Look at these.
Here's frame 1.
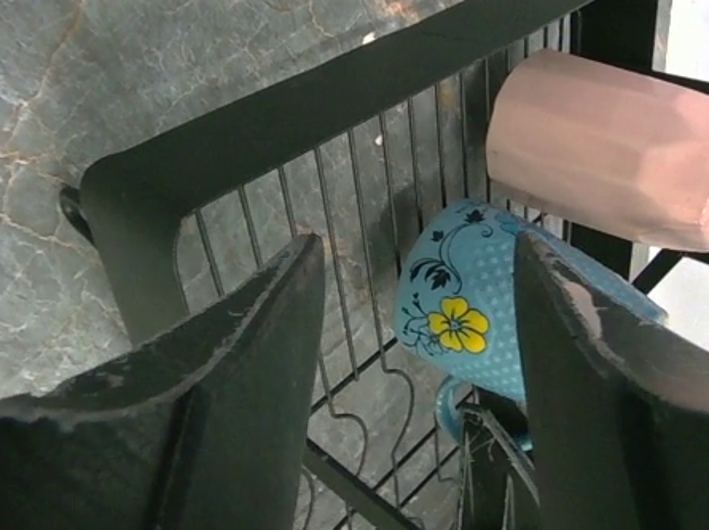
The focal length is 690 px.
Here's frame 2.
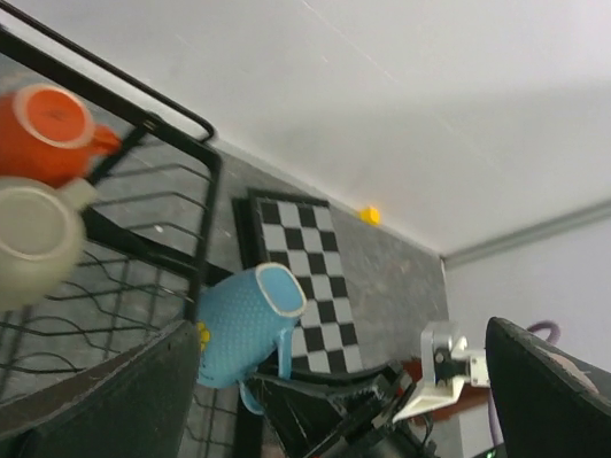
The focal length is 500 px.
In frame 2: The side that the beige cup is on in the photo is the left.
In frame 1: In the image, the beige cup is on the right.
